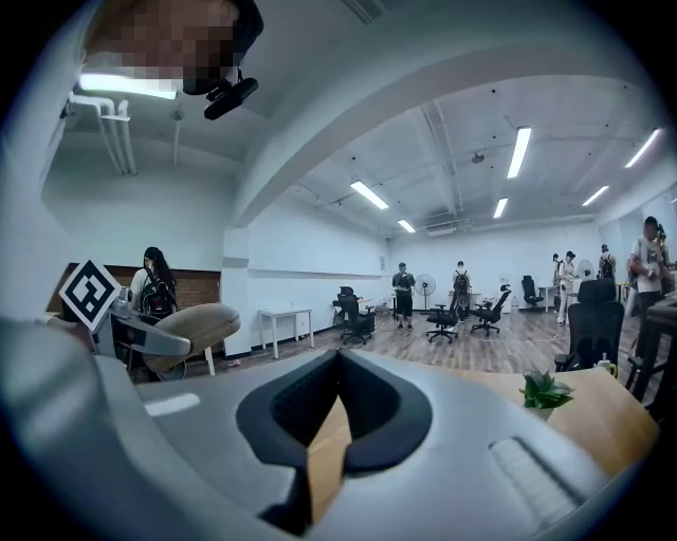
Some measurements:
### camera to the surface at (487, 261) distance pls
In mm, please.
3990 millimetres

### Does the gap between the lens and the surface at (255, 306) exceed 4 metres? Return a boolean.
False

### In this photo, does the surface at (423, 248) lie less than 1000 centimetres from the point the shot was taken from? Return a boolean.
True

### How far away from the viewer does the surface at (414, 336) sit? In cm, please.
304.0 centimetres

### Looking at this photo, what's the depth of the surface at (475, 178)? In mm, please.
2841 millimetres

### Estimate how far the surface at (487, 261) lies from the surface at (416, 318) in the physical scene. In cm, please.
299.6 centimetres

